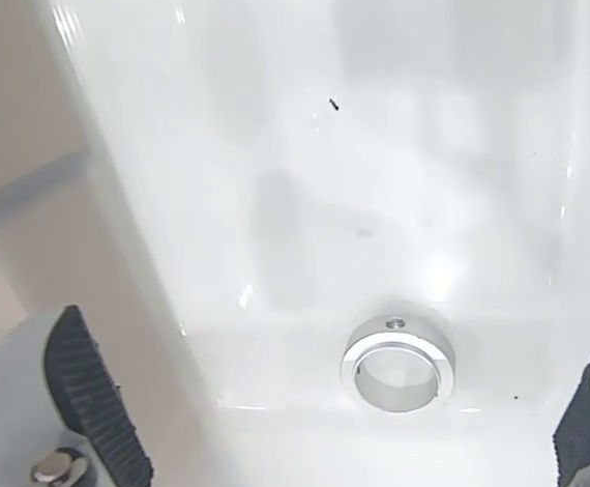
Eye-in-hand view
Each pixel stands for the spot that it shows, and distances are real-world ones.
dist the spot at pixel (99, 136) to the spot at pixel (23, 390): 0.137m
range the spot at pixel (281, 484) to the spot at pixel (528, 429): 0.145m
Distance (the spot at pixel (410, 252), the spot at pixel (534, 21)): 0.085m
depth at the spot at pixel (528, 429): 0.214m
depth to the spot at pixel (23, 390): 0.091m
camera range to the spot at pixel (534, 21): 0.153m
